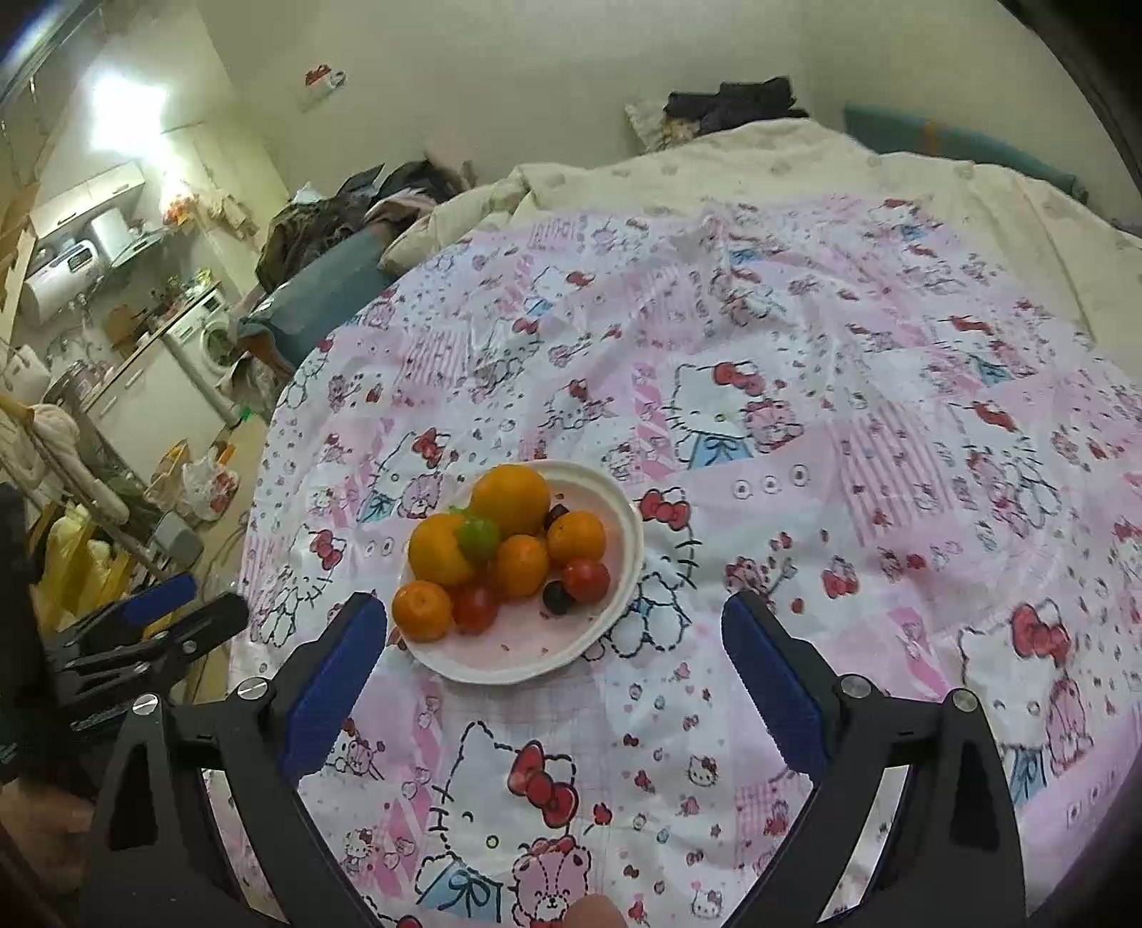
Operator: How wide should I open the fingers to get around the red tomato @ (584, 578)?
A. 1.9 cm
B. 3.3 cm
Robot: B
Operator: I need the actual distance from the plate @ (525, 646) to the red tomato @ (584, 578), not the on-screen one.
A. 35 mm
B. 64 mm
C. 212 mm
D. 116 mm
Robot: B
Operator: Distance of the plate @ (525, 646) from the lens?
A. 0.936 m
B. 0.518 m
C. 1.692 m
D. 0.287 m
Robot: D
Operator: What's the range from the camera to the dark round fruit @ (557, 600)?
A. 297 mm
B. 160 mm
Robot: A
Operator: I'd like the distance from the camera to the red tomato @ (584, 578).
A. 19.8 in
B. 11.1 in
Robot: B
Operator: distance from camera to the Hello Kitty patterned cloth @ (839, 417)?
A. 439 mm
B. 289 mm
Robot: B
